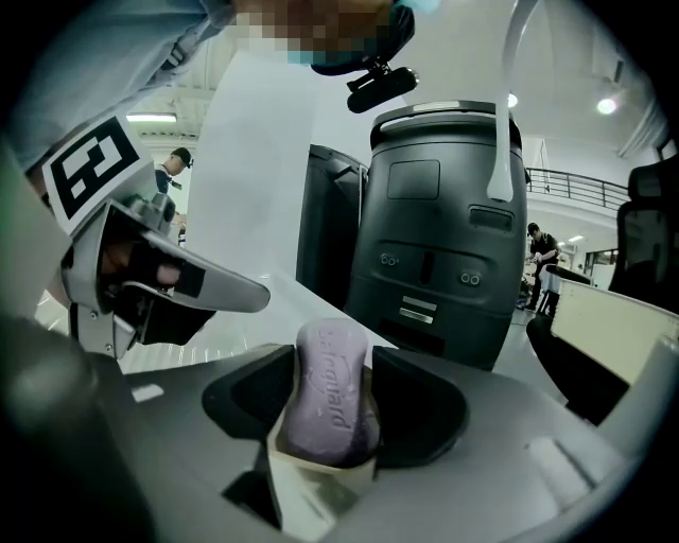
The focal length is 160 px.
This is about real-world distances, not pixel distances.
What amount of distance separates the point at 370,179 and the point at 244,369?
0.594 m

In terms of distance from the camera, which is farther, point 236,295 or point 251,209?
point 251,209

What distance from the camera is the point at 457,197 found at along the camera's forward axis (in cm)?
32.8

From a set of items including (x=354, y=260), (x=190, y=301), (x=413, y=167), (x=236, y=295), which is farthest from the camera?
(x=354, y=260)

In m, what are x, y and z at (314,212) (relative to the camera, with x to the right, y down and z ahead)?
(-0.103, -0.243, 0.670)

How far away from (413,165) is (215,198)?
49.0cm

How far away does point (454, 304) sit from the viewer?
35.5cm

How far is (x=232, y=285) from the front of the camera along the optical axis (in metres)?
0.100

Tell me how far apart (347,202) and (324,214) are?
0.151 metres

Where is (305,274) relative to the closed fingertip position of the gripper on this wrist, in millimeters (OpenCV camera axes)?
(-140, -28, 592)

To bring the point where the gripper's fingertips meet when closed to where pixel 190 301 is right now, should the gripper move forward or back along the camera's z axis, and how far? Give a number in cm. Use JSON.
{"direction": "back", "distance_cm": 2.8}

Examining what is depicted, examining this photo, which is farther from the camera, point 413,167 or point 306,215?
point 306,215

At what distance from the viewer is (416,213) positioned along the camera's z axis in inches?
15.63

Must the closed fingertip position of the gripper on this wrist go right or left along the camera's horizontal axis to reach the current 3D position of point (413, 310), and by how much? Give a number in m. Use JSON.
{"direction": "right", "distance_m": 0.217}

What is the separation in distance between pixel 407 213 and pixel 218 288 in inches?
17.83

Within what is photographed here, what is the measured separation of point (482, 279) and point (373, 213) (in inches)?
14.13

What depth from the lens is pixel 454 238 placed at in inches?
13.58

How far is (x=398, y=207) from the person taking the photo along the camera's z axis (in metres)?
0.429

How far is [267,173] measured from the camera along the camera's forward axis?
283 mm

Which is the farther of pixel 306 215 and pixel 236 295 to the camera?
pixel 306 215

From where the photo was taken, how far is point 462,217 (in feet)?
1.079

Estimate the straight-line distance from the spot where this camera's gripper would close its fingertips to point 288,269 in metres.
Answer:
0.280

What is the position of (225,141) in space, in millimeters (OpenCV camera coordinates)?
(-211, -238, 215)

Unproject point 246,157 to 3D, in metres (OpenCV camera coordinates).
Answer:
(-0.177, -0.215, 0.249)

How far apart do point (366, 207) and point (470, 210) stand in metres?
0.316

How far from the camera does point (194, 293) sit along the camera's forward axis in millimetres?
80

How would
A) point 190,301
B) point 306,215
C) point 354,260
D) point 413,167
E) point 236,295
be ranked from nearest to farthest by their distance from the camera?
point 190,301 → point 236,295 → point 413,167 → point 354,260 → point 306,215
